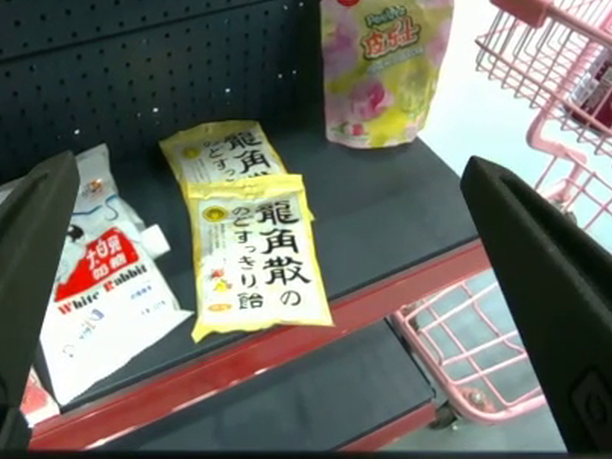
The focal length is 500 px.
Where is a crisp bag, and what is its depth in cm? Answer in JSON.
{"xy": [386, 12], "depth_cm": 58.2}
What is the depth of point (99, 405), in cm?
44.1
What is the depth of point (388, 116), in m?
0.627
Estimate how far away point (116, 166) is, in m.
0.631
